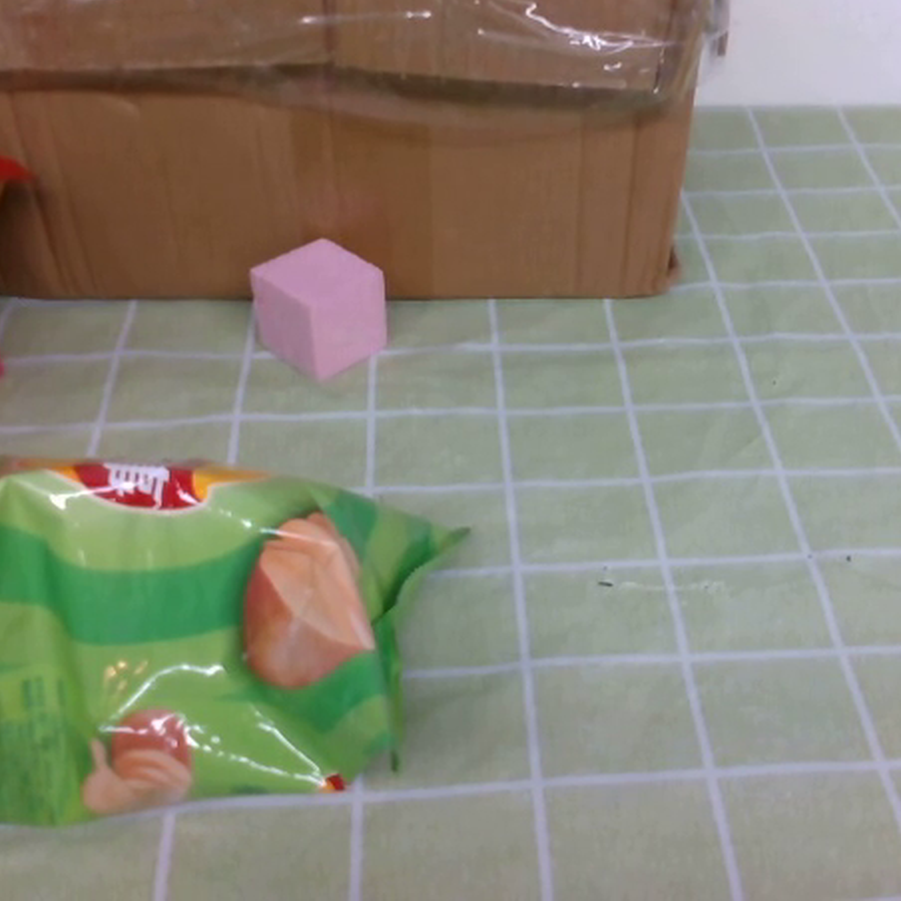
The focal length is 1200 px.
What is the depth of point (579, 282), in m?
0.509
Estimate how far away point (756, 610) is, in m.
0.389
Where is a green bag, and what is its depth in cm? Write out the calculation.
Location: (142, 632)
Opposite edges: (193, 465), (193, 798)
Span in pixels = 798 − 465 = 333 px
Real span ≈ 9.0 cm
Depth = focal length × real span / span in pixels = 1200 × 9.0 / 333 = 32.4 cm
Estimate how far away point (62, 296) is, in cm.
49.6
